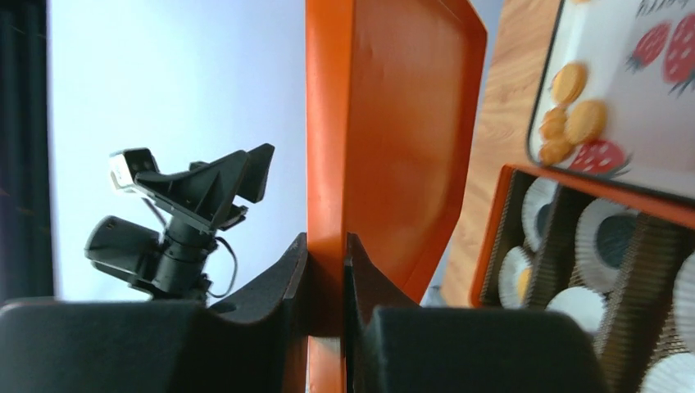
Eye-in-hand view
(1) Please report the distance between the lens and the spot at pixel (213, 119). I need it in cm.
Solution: 79.4
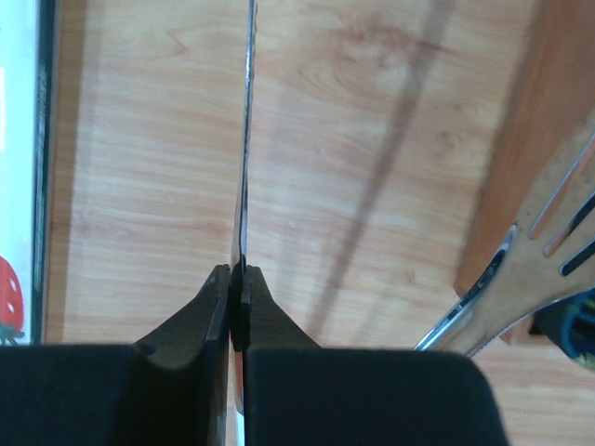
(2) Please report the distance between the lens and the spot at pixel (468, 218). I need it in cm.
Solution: 22.5
